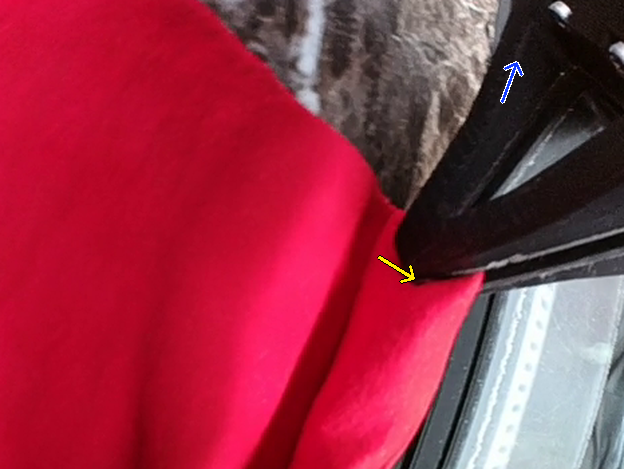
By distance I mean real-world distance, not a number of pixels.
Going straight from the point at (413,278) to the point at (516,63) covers 50 mm.
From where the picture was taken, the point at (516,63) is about 84 mm away.
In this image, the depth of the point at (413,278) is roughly 95 mm.
